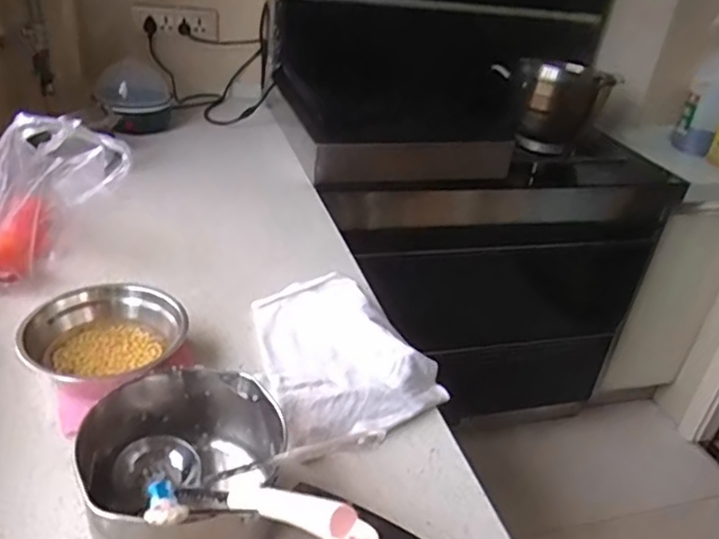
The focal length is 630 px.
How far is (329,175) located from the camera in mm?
1362

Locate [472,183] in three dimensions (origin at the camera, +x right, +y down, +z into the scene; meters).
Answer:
(0.246, -0.188, 1.368)

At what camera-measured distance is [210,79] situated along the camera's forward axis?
158.8 cm

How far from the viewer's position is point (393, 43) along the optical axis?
153.4 centimetres

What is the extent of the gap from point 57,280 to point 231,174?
0.462 meters

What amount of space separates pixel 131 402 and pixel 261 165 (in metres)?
0.794

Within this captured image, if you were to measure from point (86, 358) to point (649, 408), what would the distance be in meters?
1.804

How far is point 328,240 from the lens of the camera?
1018mm

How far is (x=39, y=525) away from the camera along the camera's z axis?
20.72 inches

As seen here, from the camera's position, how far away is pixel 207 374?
0.576m

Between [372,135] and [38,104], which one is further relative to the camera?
[372,135]

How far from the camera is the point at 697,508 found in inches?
67.28

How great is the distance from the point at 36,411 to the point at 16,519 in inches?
5.05

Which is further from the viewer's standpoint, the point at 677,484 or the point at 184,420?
the point at 677,484

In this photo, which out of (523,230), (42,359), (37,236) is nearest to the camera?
(42,359)

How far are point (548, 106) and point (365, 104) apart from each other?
0.447 m

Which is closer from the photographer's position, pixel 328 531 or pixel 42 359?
pixel 328 531

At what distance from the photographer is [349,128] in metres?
1.636

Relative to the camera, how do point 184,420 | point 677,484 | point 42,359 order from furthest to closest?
point 677,484
point 42,359
point 184,420

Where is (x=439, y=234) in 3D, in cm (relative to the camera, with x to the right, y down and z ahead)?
(18.9, -8.4, 148.0)

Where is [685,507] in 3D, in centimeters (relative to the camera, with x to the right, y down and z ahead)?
(88.9, 64.9, 170.5)

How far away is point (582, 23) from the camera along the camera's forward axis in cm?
176.2

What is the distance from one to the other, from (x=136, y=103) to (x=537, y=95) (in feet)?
2.971
